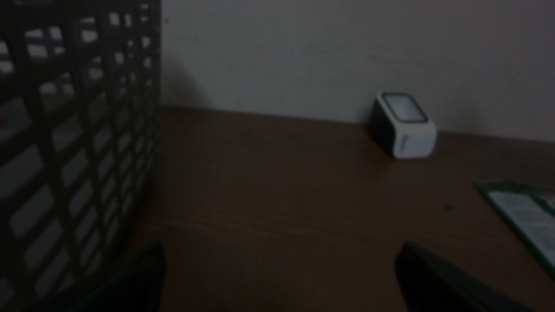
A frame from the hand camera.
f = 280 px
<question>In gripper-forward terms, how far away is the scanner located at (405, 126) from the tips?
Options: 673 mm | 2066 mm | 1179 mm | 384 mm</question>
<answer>384 mm</answer>
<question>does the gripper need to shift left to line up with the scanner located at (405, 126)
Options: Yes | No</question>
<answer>No</answer>
